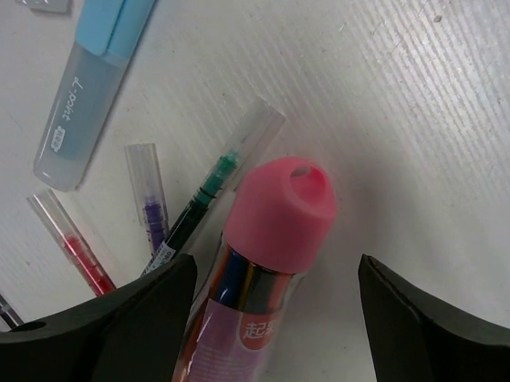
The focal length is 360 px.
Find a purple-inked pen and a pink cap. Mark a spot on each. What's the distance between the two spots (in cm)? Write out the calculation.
Purple-inked pen: pixel (140, 157), depth: about 17.5 cm
Pink cap: pixel (283, 213), depth: about 13.7 cm
Difference in the image plane: about 7.7 cm
Depth difference = 17.5 - 13.7 = 3.8 cm
Straight-line distance = sqrt(difference in the image plane^2 + depth difference^2) = sqrt(7.7^2 + 3.8^2) = 8.6 cm
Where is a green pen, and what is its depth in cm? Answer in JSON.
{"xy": [262, 122], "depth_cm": 16.2}
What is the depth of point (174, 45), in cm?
16.1
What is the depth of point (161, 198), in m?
0.184
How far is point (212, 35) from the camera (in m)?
0.156
